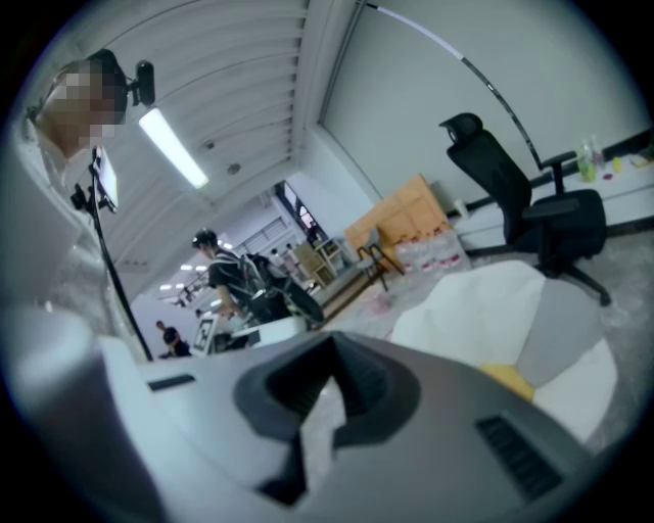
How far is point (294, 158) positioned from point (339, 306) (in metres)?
2.631

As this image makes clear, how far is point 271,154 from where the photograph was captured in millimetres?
2208

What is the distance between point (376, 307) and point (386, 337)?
1.221ft

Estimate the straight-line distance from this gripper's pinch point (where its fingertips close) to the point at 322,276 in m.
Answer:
2.887

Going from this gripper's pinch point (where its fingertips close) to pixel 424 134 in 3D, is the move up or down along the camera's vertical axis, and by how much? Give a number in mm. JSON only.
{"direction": "up", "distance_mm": 1099}

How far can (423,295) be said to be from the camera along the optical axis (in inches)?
50.21

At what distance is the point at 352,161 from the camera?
185.5cm

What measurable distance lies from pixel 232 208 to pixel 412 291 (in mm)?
2893

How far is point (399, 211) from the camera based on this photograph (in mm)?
1532

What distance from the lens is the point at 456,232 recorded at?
1.143m

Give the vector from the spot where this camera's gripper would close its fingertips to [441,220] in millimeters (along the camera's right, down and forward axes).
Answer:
(957, -367, 1053)

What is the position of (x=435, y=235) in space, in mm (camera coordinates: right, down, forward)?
(847, -171, 1123)

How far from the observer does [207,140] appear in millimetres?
1204

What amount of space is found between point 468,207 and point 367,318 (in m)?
1.464

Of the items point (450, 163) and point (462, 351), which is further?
point (450, 163)

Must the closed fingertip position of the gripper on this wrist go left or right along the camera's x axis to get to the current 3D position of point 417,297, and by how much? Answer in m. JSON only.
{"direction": "right", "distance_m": 0.800}

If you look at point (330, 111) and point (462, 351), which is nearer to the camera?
point (462, 351)

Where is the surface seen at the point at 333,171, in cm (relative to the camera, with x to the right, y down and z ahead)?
(2.2, -121.4, 204.0)

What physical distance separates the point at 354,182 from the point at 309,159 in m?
1.038

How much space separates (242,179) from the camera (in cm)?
224.3

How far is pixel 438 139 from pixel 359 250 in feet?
5.344

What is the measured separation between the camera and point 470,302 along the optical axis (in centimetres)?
39.4

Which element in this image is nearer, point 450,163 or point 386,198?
point 450,163

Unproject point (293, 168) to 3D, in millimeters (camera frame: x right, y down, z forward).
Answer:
(-725, -1675, 2657)

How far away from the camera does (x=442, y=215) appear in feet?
3.712

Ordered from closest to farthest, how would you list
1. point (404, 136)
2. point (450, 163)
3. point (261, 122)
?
point (450, 163), point (404, 136), point (261, 122)

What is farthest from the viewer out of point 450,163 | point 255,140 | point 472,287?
point 255,140
